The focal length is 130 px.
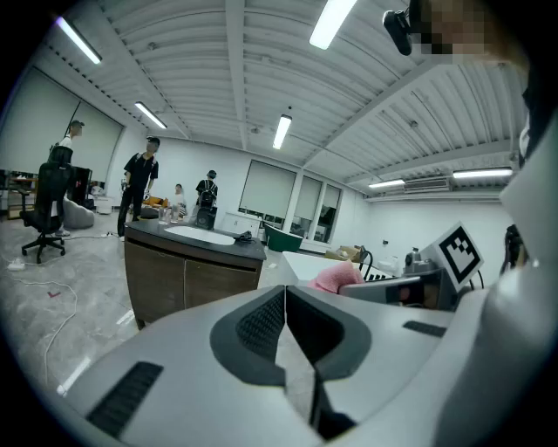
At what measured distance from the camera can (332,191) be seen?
15.261 ft

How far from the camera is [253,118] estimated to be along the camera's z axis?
235.5 cm

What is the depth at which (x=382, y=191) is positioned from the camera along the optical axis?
4160mm

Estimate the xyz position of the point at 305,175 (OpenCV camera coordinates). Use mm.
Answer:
(845, -1616, 4379)

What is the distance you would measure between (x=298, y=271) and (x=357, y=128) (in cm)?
260.3

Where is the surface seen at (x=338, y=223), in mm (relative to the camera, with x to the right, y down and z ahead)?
(2124, 54, 4634)

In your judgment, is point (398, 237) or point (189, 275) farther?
point (398, 237)

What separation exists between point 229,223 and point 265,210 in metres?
1.276

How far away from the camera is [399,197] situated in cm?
328.6

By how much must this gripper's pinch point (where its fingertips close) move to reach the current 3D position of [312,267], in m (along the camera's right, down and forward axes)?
(0.321, 0.420, 1.210)

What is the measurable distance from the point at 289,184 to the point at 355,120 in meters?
2.892

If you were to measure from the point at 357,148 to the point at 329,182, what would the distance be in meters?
2.026

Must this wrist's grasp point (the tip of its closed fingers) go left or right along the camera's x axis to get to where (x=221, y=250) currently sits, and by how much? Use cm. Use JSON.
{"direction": "left", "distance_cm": 29.5}

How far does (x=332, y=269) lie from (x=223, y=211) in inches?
165.81

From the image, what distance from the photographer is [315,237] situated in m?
4.713

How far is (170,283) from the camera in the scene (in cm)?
52.6

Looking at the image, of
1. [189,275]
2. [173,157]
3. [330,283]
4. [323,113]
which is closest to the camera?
[330,283]

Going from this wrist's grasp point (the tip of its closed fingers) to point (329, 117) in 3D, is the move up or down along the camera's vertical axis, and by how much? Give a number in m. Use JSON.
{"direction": "up", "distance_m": 1.909}

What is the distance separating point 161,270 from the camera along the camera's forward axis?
0.510m

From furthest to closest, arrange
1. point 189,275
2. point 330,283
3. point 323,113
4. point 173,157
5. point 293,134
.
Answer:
point 173,157 → point 293,134 → point 323,113 → point 189,275 → point 330,283

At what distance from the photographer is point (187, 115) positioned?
7.587 feet

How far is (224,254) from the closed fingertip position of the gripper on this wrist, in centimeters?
55.8

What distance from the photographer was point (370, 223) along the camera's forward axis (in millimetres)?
4649

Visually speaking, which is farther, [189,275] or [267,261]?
[267,261]

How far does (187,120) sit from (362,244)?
23.535ft

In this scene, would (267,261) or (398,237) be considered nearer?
(267,261)

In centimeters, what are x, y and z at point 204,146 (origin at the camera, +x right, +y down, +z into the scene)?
(-248.2, -246.9, 355.9)
